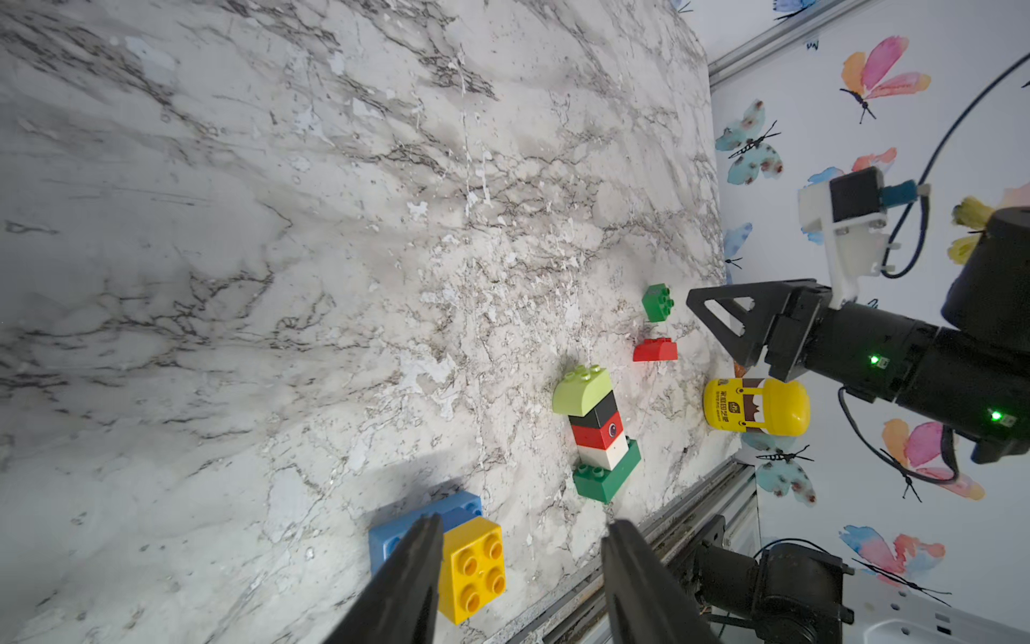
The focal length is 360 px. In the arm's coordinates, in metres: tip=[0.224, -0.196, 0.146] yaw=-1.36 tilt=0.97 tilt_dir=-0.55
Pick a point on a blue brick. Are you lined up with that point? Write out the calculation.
Blue brick: at (384, 538)
Going straight down, the gripper lands at: (336, 464)
Error right in the image ≈ 0.021 m
Error up in the image ≈ -0.035 m
Image right, in the arm's axes = (cos(yaw), sin(yaw)) = (cos(-1.36), sin(-1.36)) = (0.209, -0.978)
Image up, in the arm's axes = (-sin(yaw), cos(yaw)) = (0.978, 0.209)
Move = error right · image right + error up · image up = 0.021 · (0.209, -0.978) + (-0.035) · (0.978, 0.209) = (-0.030, -0.028) m
Goal = tip + move = (0.224, -0.196) + (-0.030, -0.028) = (0.194, -0.224) m
Distance to move = √((-0.030)² + (-0.028)²) = 0.041 m
Lined up (within 0.02 m)? 0.041 ≥ 0.02, so no
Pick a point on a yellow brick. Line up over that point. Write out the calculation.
Yellow brick: at (473, 582)
Going straight down, the gripper lands at: (336, 464)
Error right in the image ≈ 0.048 m
Error up in the image ≈ -0.050 m
Image right, in the arm's axes = (cos(yaw), sin(yaw)) = (cos(-1.36), sin(-1.36)) = (0.209, -0.978)
Image up, in the arm's axes = (-sin(yaw), cos(yaw)) = (0.978, 0.209)
Move = error right · image right + error up · image up = 0.048 · (0.209, -0.978) + (-0.050) · (0.978, 0.209) = (-0.039, -0.057) m
Goal = tip + move = (0.224, -0.196) + (-0.039, -0.057) = (0.185, -0.253) m
Distance to move = √((-0.039)² + (-0.057)²) = 0.069 m
Lined up before moving (within 0.02 m)? 0.069 ≥ 0.02, so no
